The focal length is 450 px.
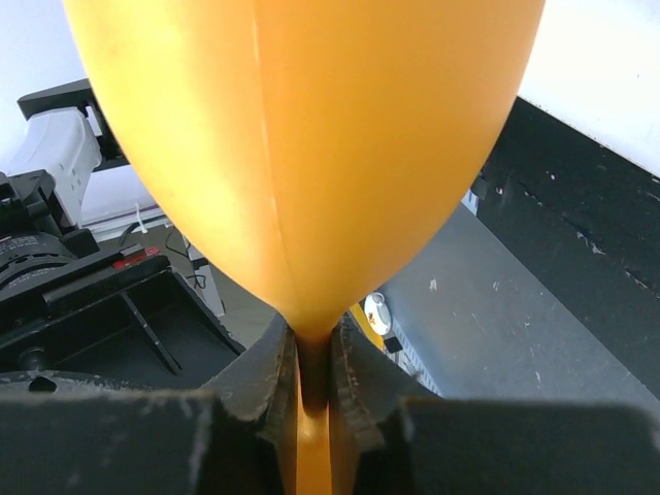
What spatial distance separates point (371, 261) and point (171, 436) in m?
0.070

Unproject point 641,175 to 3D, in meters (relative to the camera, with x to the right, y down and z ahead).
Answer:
(0.180, -0.041, 0.259)

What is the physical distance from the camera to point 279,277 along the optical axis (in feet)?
0.309

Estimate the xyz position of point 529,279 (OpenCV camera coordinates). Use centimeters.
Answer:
(17.1, 2.8, 38.4)

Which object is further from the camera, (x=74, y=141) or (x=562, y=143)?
(x=74, y=141)

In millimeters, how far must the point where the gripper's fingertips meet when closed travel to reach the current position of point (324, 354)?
38

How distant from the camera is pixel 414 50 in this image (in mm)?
72

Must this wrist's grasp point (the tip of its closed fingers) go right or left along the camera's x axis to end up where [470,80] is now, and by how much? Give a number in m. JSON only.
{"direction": "right", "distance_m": 0.030}

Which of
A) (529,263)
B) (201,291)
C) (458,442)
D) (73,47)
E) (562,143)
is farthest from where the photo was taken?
(201,291)

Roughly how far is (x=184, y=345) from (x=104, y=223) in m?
0.655

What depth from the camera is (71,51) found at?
588 millimetres

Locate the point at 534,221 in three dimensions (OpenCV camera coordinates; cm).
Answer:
(16.2, -2.1, 35.6)

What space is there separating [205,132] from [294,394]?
0.155 ft

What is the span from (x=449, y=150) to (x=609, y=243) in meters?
0.261

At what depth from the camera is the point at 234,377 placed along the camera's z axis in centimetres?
8.1

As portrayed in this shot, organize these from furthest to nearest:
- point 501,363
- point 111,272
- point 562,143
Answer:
point 501,363 > point 562,143 > point 111,272

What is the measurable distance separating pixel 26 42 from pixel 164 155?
2.121ft

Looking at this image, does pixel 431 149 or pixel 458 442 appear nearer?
pixel 458 442

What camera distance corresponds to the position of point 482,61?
0.079 meters

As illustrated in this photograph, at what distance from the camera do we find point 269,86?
0.072 meters

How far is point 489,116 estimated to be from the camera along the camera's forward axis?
0.088m

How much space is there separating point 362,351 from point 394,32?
0.062 m

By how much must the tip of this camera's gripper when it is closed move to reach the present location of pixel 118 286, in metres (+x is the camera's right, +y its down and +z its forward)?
(-0.085, -0.003, 0.037)

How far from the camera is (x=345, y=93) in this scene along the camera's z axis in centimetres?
7.3

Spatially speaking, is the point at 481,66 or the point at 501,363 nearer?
the point at 481,66

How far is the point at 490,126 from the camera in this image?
0.091m

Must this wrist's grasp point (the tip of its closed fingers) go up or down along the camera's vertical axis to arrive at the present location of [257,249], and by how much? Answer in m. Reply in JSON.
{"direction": "up", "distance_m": 0.019}
